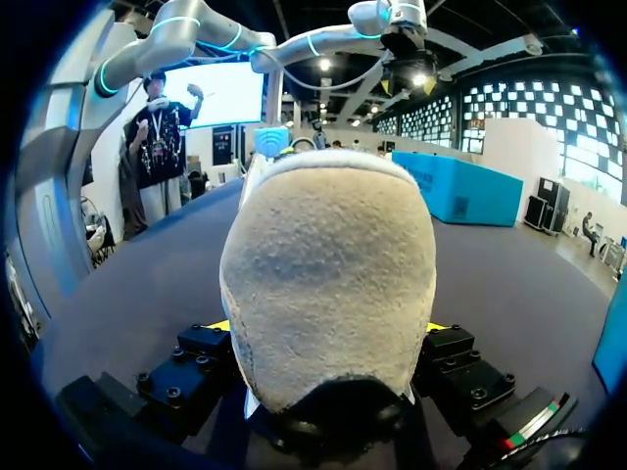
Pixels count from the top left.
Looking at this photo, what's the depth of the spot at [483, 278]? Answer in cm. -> Approximately 20.6 centimeters.
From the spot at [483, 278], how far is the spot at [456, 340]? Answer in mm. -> roughly 200 millimeters
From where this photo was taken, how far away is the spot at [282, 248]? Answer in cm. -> Looks like 5.2 centimeters.
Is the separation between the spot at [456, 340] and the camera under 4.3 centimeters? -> No.
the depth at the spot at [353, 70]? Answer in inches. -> It's about 184.4 inches away.
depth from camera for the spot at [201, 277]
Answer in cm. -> I'd say 19.5 centimeters.
